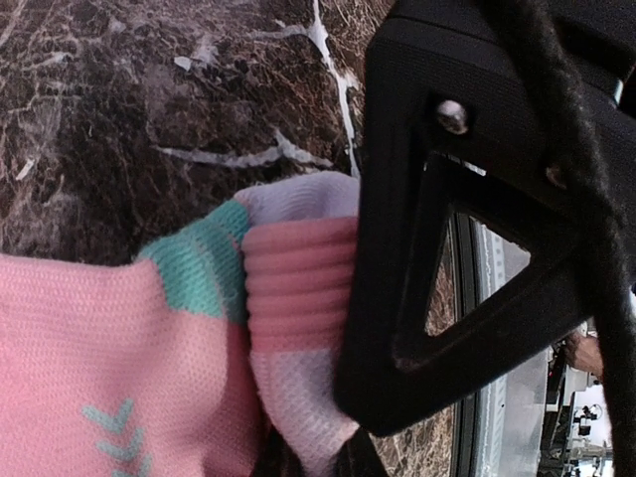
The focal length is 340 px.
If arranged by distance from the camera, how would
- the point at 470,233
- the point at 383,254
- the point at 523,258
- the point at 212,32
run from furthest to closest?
the point at 523,258
the point at 470,233
the point at 212,32
the point at 383,254

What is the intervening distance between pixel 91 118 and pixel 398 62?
73mm

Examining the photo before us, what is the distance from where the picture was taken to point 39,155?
0.200 feet

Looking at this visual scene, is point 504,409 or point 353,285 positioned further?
point 504,409

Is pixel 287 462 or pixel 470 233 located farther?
pixel 470 233

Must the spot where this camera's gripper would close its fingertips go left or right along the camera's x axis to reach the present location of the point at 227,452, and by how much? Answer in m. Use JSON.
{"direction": "left", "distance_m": 0.024}

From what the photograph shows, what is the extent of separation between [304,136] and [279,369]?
3.40 inches

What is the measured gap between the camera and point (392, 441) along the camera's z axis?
0.466 ft

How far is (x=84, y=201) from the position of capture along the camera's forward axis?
2.71 inches

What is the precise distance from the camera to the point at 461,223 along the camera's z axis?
0.224 meters

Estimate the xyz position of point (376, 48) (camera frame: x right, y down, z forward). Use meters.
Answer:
(0.012, -0.035, 0.054)

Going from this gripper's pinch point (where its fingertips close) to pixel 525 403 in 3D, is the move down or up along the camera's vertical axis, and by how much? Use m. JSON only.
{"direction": "down", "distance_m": 0.163}

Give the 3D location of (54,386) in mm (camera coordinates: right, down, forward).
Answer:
(-51, 29, 51)

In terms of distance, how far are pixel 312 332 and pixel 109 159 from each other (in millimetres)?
64

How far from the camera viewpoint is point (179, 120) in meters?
0.089

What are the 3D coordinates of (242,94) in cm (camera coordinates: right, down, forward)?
(-2.2, -4.9, 10.6)

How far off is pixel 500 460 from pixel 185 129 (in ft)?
1.311

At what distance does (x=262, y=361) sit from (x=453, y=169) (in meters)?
0.068

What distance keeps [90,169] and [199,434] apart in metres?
0.070

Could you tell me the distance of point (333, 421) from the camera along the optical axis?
0.068m

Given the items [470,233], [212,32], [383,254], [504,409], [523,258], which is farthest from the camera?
[523,258]

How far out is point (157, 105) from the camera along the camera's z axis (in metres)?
0.084

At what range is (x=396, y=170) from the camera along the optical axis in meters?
0.058

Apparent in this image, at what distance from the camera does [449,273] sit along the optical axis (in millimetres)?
201

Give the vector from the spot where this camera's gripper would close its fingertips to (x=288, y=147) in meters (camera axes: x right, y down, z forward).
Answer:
(-0.010, -0.087, 0.026)

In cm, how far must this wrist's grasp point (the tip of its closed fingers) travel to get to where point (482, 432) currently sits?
22.5

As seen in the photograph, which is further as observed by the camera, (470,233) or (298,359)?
(470,233)
